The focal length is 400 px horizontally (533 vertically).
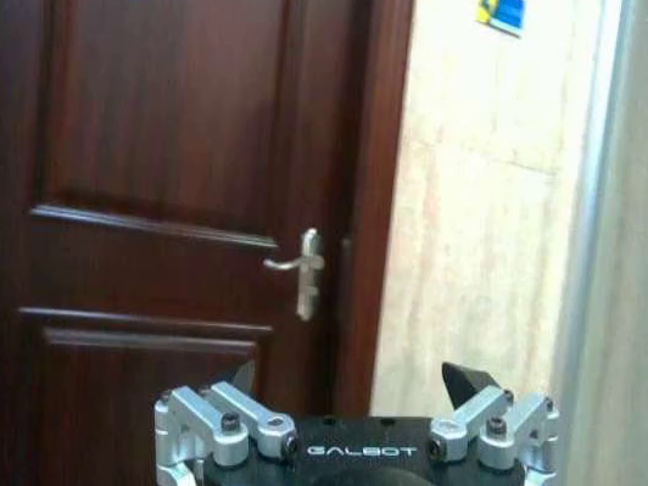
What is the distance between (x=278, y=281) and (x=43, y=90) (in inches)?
19.69

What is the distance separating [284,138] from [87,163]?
1.220 ft

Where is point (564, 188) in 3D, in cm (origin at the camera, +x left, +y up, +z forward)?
(-57.9, 9.9, 94.4)

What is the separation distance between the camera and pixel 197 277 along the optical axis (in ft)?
2.63

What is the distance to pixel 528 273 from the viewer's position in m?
0.93

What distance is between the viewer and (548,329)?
3.145 feet

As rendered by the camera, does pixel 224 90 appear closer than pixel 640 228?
Yes

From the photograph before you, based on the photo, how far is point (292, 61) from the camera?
832mm

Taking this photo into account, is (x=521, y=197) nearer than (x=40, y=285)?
No

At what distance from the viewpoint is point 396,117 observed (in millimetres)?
777

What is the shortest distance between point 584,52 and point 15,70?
1186mm

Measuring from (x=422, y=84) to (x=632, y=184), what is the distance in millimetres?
554

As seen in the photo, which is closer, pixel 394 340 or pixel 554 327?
pixel 394 340

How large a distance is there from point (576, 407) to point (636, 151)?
47.6cm

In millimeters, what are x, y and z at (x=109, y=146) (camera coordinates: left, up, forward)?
(401, 135, 743)

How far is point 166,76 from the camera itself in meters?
0.76

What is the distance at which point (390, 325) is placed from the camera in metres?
0.83

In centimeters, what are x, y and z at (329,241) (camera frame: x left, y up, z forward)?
(-1.2, 0.2, 86.3)

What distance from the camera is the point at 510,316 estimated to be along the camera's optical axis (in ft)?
3.02

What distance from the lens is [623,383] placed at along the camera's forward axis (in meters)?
0.97

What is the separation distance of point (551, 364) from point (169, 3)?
41.19 inches
